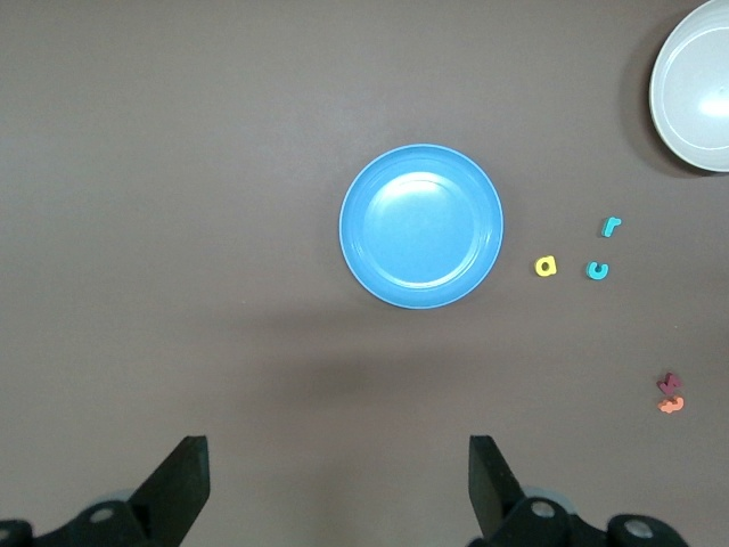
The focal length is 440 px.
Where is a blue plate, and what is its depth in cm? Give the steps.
Location: (422, 219)
Edges: (421, 144), (421, 308)
Apparent span = 308 − 144 = 164 px
Actual span ≈ 19.7 cm
Depth = focal length × actual span / apparent span = 440 × 19.7 / 164 = 52.9 cm
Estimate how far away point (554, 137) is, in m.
0.540
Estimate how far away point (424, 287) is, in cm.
55.7
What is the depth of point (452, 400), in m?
0.591
